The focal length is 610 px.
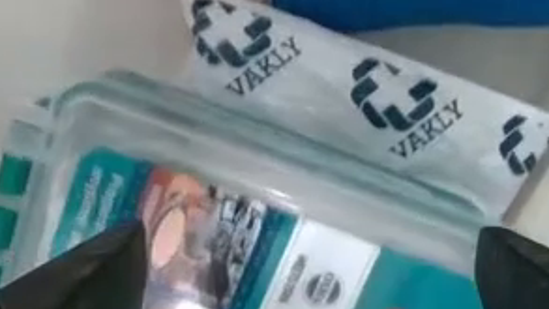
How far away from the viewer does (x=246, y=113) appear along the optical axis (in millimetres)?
160

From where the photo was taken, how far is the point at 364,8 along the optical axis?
0.17 meters

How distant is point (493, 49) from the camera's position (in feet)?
0.64

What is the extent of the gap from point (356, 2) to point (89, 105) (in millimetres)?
88

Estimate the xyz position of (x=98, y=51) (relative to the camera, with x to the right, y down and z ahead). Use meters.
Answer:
(-0.058, -0.034, 0.200)

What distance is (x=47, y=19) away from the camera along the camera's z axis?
0.646ft

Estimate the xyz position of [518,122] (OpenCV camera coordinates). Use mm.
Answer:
(67, -9, 169)

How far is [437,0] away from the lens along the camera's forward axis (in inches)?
6.91

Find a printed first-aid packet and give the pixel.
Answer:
[281,276]

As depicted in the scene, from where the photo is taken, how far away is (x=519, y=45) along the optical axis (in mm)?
194

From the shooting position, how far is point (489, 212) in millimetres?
172

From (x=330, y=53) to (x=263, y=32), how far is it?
1.8 centimetres

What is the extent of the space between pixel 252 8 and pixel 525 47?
94 millimetres

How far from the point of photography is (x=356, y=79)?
16.2 centimetres
